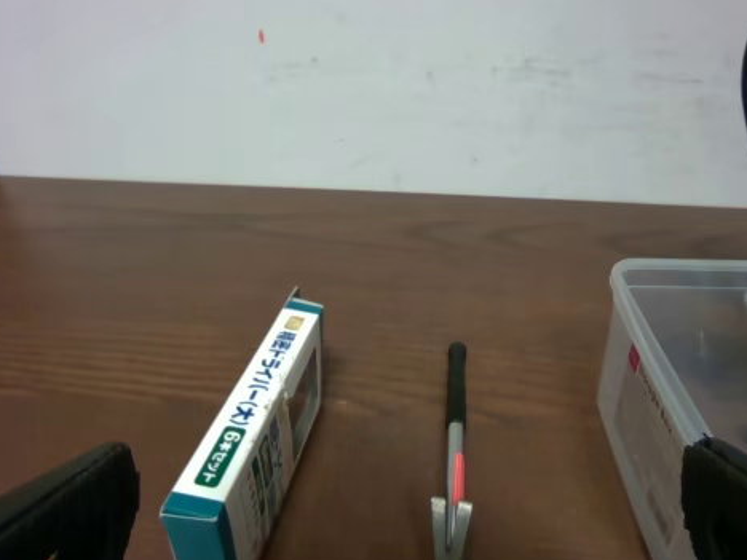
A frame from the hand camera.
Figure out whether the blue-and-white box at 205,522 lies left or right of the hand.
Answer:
Left.
